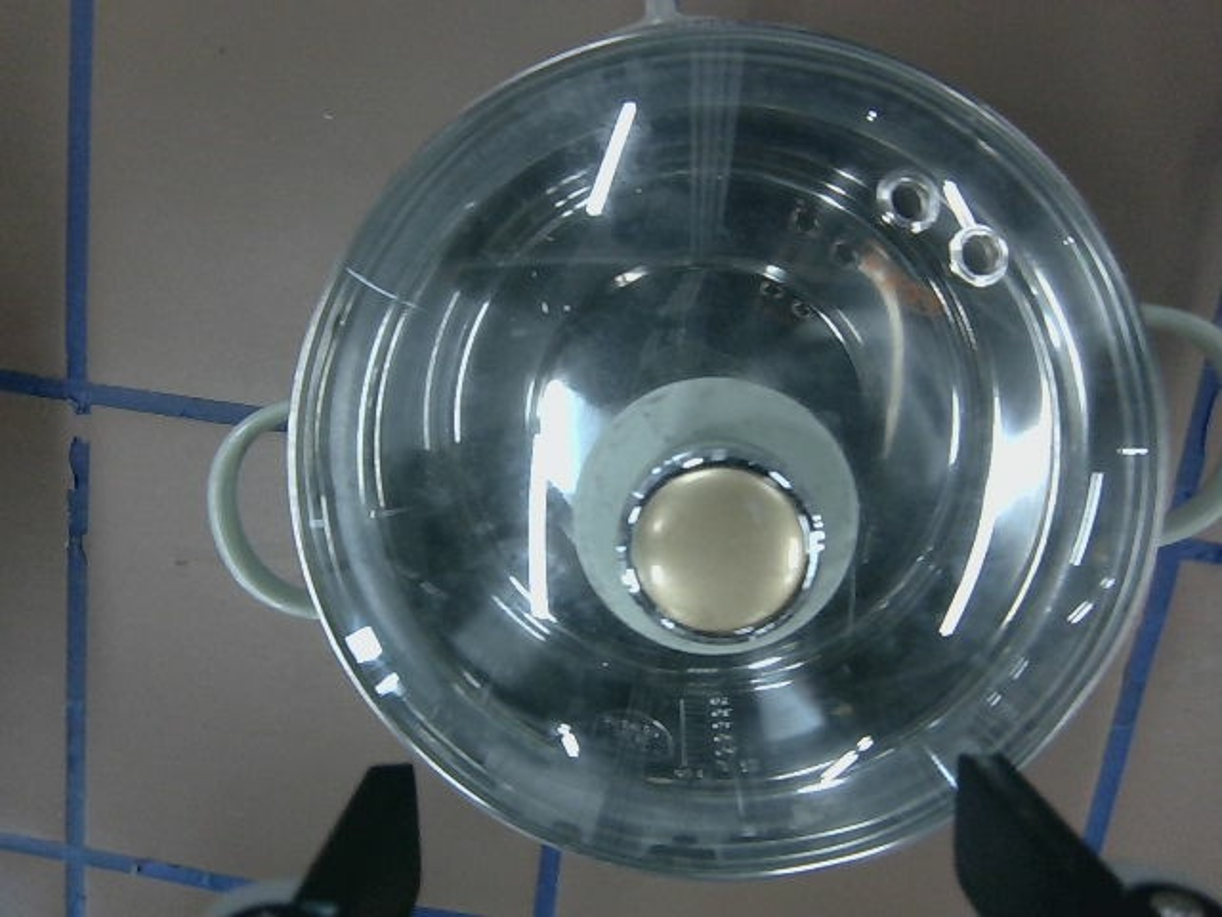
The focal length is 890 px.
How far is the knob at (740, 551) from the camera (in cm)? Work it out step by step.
Actual size ≈ 3.8 cm
Opposite edges: (631, 551), (808, 551)
Size in pixels = 808 - 631 = 177 px
Distance = focal length · actual size / size in pixels = 890 · 3.8 / 177 = 19.1 cm
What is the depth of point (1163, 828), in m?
0.398
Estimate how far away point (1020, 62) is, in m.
0.346
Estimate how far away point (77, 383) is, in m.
0.400
